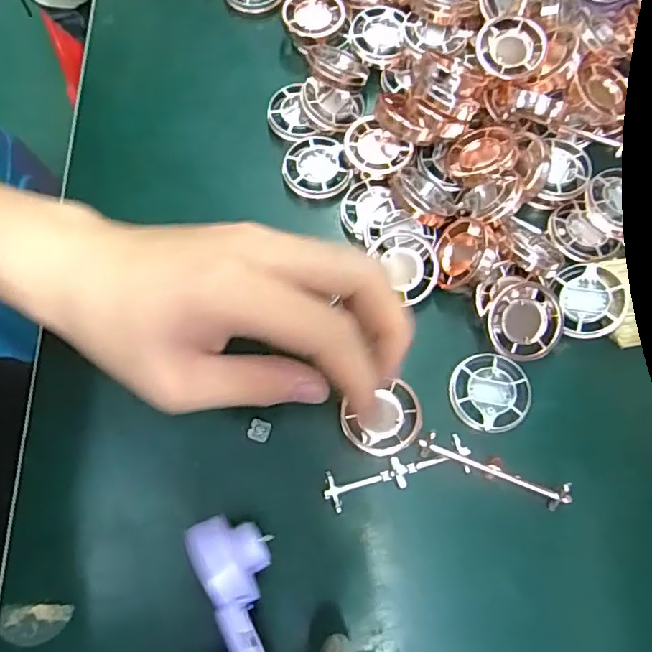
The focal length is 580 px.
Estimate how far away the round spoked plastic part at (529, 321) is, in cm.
29.0
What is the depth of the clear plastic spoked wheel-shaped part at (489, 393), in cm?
28.7
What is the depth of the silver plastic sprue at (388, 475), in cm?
27.3
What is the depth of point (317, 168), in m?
0.329
